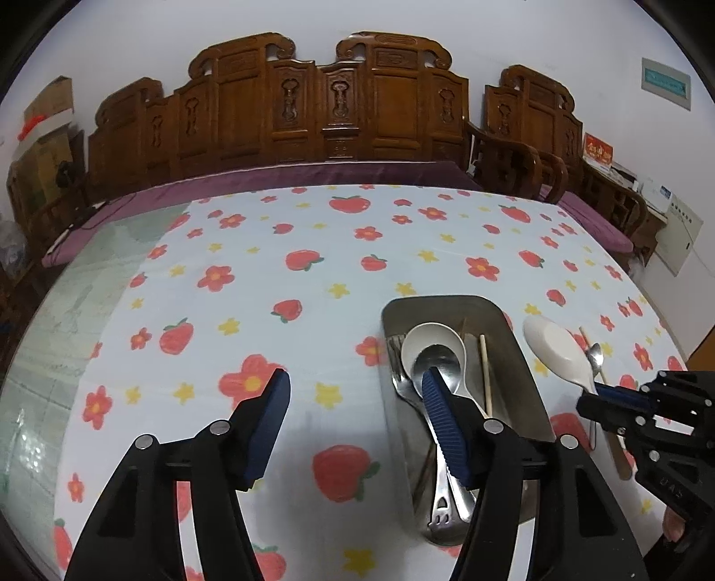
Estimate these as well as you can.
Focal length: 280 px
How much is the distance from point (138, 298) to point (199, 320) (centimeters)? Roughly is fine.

Roughly 14 centimeters in a straight line.

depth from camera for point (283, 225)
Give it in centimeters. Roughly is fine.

Depth: 45 centimeters.

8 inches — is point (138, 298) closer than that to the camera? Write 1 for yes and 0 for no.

0

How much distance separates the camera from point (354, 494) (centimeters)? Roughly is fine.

It's 18 centimeters away.

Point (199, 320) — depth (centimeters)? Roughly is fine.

Approximately 30 centimeters.

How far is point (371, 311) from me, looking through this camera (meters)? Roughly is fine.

0.31 meters from the camera.

